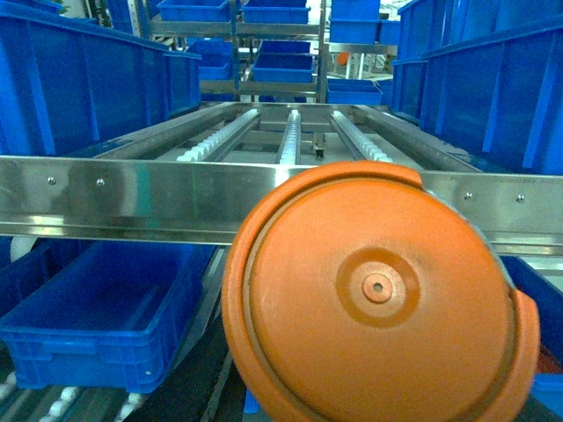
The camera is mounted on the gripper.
Of the orange cap at [378, 300] and the spot at pixel [544, 188], the one nearer the lens is the orange cap at [378, 300].
The estimated depth of the spot at pixel [462, 275] from the camera is 66 millimetres.
Behind the spot at pixel [355, 352], at a greater camera distance, sits the spot at pixel [68, 115], by 391 millimetres.
Measured from the camera, the spot at pixel [192, 255] is 1014 millimetres away.
The camera sees the spot at pixel [288, 401] at a depth of 63 millimetres.
The z-distance from the camera to the spot at pixel [432, 141] is 589 millimetres.
The segment joining the orange cap at [378, 300] and the spot at pixel [68, 115] has a length of 517 millimetres.
The spot at pixel [544, 188] and the spot at pixel [192, 255] sit about 853 millimetres from each other.
